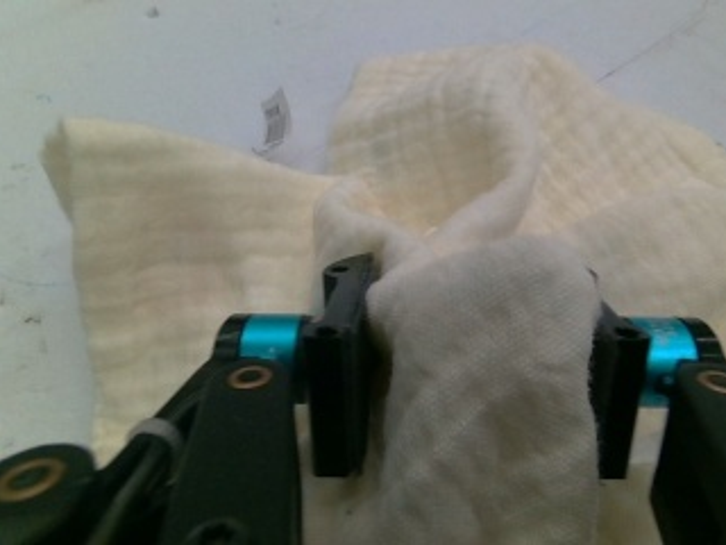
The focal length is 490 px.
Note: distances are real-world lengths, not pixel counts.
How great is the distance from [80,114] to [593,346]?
20.1cm

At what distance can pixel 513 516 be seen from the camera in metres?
0.07

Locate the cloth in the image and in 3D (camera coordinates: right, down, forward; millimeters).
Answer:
[652,228], at (63, -10, 101)

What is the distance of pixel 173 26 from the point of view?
21.8 centimetres

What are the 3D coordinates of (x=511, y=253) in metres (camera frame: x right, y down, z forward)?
(0.023, -0.003, 0.074)

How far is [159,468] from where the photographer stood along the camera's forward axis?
6.3 centimetres

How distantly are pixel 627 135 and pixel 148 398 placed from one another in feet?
0.48

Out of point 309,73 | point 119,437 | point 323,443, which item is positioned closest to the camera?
point 323,443

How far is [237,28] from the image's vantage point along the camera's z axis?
211 mm

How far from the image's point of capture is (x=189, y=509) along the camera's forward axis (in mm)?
51

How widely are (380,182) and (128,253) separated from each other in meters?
0.07

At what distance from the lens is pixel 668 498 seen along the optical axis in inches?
2.64

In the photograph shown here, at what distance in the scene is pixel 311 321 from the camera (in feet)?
0.28

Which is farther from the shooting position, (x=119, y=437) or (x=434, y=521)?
(x=119, y=437)

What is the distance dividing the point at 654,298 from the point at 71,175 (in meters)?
0.12

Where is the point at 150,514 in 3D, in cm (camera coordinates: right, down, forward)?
(-2.5, 2.9, 6.0)

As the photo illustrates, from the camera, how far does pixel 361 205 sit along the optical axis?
0.429ft
